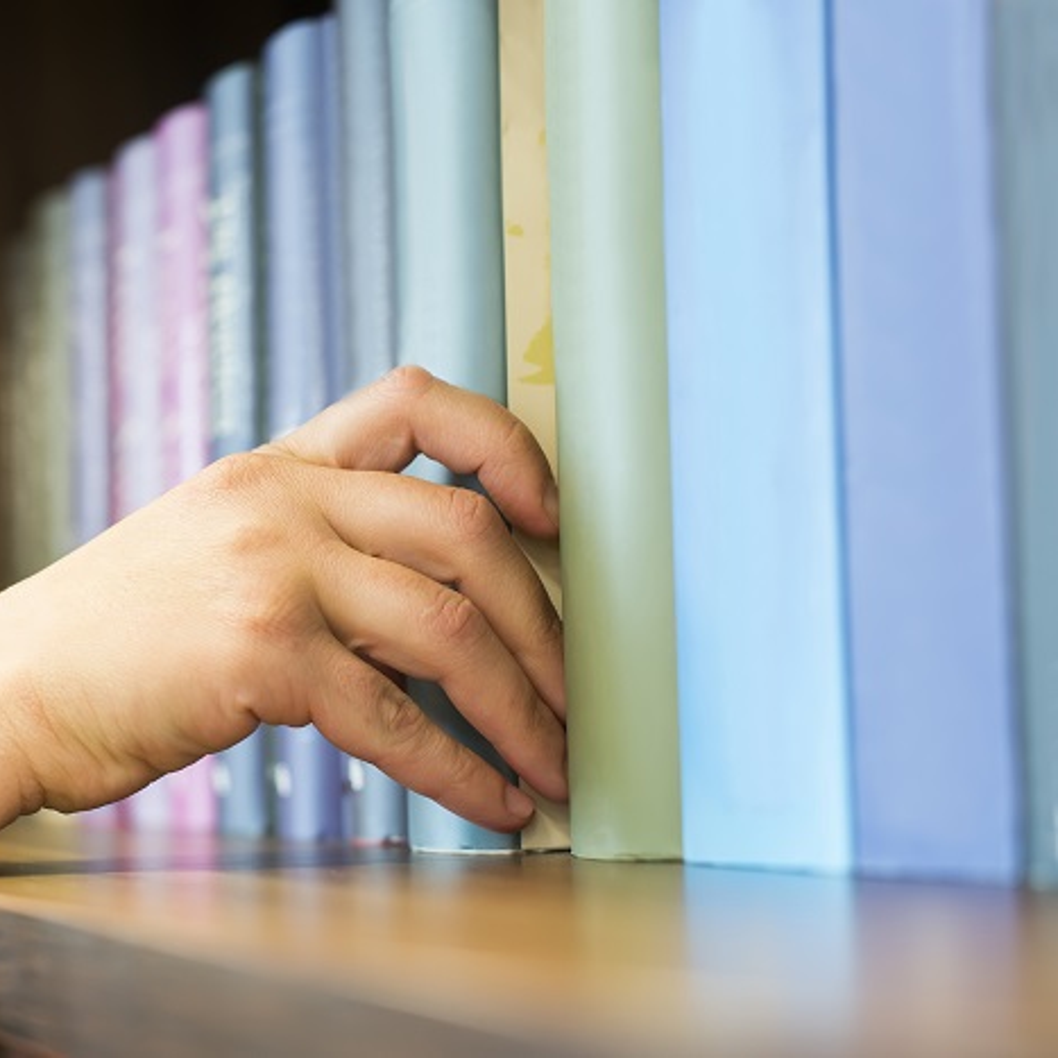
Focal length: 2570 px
Operator: how long is the thing, the pink book seen at (182, 370)
Robot: 0.233 m.
Operator: Find the distance between the pink book seen at (182, 370) and the camera.
Robot: 0.826 m.
Operator: Give me the longest visible dimension of the blue book seen at (297, 345).
Robot: 0.237 m.
Operator: What's the length of the vector from the pink book seen at (182, 370) to the blue book seen at (297, 345)?
Robot: 0.083 m.
